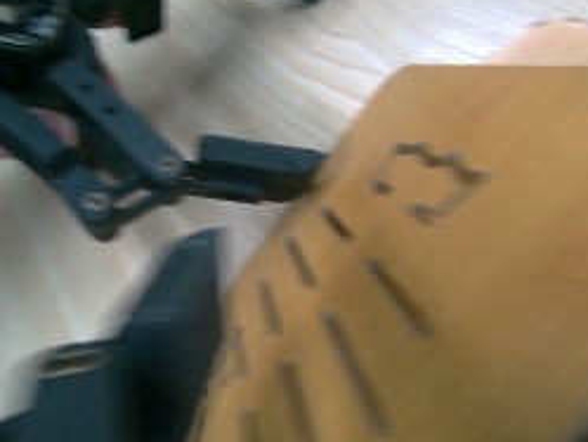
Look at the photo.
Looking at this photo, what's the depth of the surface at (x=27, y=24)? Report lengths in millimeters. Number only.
153

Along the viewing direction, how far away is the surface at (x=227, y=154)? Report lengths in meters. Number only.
0.152

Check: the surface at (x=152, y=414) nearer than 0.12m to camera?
Yes

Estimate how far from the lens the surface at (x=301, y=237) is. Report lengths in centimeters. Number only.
15.6

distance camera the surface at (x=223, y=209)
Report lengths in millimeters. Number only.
205

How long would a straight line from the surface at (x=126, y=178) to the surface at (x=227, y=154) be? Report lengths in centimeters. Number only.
3.0

